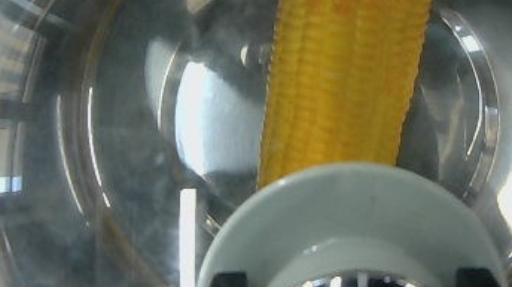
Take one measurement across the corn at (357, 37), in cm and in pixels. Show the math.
Physical size ≈ 4.9 cm
Edge pixels: (276, 26), (422, 47)
Size in the image = sqrt((422 - 276)^2 + (47 - 26)^2) = 148 px
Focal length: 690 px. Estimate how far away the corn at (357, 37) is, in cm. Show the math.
Depth = focal length * physical size / size in the image = 690 * 4.9 / 148 = 22.8 cm
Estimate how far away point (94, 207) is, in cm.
23.5
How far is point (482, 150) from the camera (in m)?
0.274
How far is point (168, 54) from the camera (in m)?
0.252
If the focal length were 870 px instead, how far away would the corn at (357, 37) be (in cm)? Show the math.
Depth = focal length * physical size / size in the image = 870 * 4.9 / 148 = 28.8 cm
